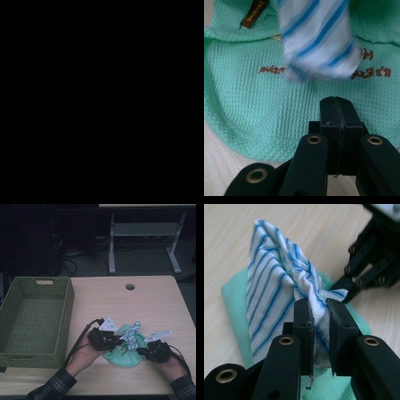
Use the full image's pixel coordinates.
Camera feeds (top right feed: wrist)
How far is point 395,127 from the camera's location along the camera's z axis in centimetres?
9.6

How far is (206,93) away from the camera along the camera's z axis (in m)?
0.131

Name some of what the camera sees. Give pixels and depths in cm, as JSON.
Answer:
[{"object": "mint green cloth", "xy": [245, 101], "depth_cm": 12.9}]

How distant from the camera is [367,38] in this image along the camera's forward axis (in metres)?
0.133

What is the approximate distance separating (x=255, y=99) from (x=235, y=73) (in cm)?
2.8

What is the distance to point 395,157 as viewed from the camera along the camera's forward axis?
0.055 metres

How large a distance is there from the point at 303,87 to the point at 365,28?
0.239 feet

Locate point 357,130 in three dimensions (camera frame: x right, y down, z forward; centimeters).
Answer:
(2.2, 1.3, 6.9)

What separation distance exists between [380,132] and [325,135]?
36 mm

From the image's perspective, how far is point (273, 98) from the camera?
4.96 inches

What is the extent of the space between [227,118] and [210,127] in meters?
0.012

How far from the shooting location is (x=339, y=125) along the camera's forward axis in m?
0.071

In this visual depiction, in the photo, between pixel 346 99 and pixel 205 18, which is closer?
pixel 346 99

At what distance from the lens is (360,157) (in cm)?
6.6

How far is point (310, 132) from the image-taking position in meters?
0.080

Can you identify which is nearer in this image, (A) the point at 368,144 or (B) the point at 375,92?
(A) the point at 368,144

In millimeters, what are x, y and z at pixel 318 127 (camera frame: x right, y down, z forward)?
(8, 13, 81)

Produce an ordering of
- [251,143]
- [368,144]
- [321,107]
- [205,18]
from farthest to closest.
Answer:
[205,18] > [251,143] > [321,107] > [368,144]
